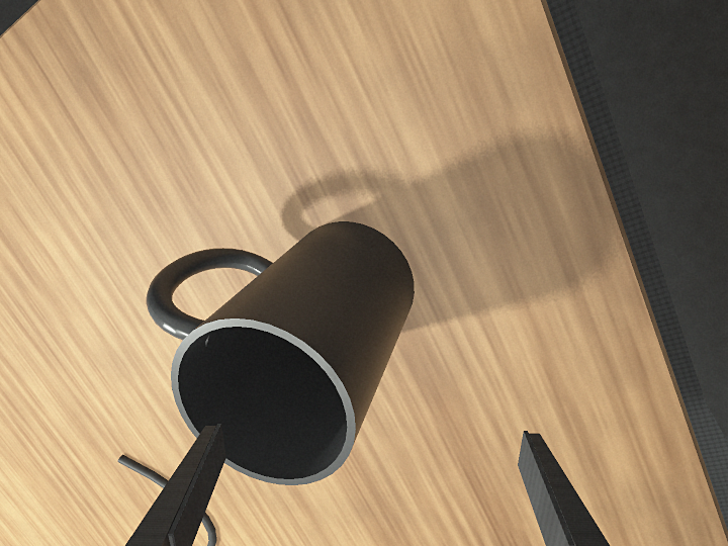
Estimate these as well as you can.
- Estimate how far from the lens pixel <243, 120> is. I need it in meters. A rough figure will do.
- It's about 0.25 meters away.
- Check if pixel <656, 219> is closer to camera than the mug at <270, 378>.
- No.
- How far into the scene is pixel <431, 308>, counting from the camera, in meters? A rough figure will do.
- The camera is 0.26 meters from pixel <431, 308>.
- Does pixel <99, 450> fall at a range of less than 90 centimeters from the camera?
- Yes.
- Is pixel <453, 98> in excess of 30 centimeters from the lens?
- No.
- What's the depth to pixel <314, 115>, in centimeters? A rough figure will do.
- The depth is 23 centimeters.
